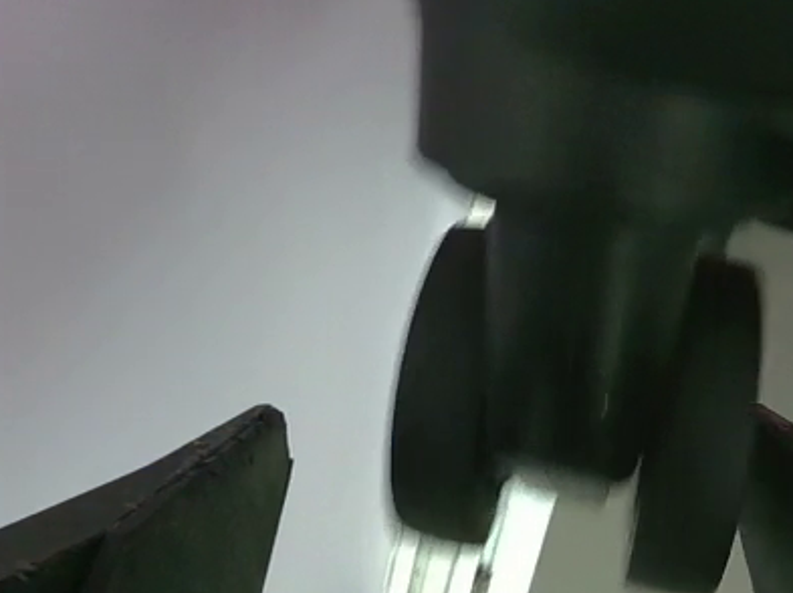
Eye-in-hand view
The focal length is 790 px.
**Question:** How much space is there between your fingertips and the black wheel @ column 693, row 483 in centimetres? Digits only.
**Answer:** 5.6

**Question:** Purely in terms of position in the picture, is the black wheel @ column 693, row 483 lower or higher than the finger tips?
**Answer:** lower

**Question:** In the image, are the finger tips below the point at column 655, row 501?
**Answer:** no

